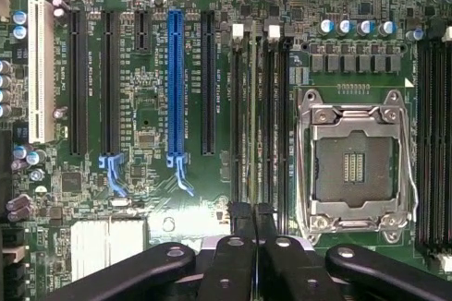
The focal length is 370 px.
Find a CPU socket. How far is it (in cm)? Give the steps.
Position in the image: (353, 170)
Endpoints: (356, 104), (356, 230)
Span in the image = 230 - 104 = 126 px
True span ≈ 8.3 cm
Distance from the camera = focal length * true span / span in the image = 370 * 8.3 / 126 = 24.4 cm
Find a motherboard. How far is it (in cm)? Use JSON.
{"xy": [178, 84], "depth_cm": 23.0}
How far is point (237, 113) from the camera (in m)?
0.23
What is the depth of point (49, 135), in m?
0.22
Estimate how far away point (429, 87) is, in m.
0.24
